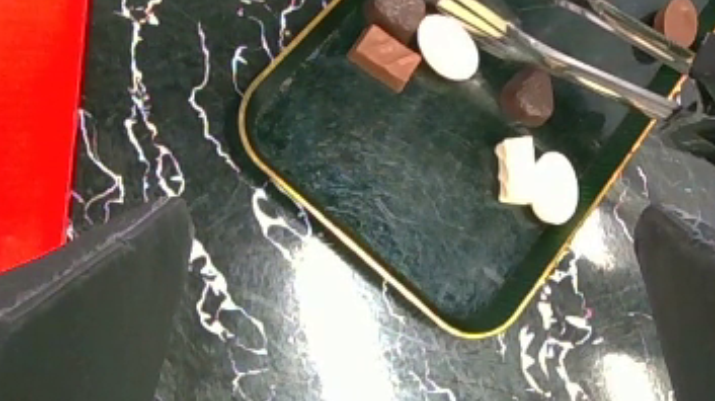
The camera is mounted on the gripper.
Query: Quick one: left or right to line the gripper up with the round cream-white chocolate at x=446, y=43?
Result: Right.
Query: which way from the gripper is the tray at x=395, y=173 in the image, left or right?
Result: Left.
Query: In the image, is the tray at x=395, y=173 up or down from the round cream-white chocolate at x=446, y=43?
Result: Down.
